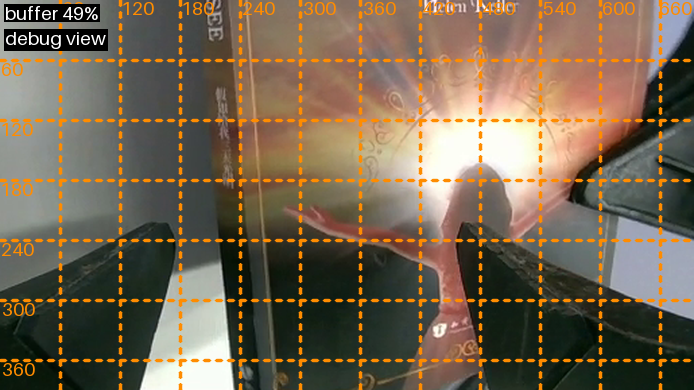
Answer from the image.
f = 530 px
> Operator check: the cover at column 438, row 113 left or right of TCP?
right
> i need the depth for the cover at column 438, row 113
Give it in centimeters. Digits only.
15.0
